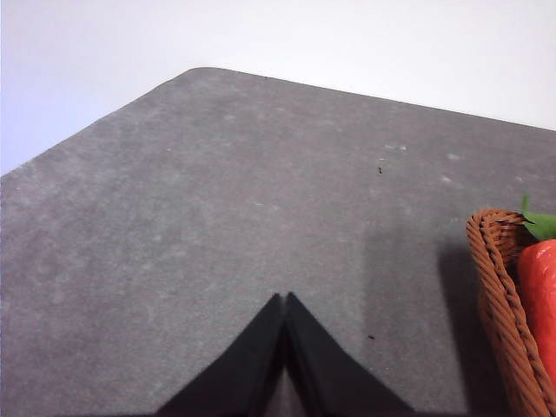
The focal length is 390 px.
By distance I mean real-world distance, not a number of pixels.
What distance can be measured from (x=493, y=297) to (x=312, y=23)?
0.591 meters

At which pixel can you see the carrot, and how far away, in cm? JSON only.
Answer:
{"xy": [539, 304], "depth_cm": 24.5}

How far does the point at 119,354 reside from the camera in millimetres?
236

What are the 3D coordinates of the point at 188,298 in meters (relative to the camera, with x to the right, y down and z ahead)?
(-0.071, 0.064, 0.278)

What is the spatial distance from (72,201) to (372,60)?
1.777 ft

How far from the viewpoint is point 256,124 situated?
55.2cm

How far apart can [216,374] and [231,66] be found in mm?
739

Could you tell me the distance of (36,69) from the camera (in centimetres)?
82.4

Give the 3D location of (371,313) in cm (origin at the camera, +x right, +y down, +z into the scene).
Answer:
(6.0, 7.7, 28.8)

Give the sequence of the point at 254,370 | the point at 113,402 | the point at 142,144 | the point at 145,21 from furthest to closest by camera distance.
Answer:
the point at 145,21
the point at 142,144
the point at 113,402
the point at 254,370

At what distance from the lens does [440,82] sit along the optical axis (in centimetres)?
69.1

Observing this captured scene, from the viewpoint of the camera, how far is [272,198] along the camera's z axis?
1.310 ft

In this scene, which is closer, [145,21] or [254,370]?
[254,370]

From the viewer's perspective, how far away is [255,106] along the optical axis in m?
0.610

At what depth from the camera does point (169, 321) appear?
0.854 feet

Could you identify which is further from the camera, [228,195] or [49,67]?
[49,67]

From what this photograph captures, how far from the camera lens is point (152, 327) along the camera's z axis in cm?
25.5

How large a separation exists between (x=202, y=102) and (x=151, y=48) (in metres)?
0.262
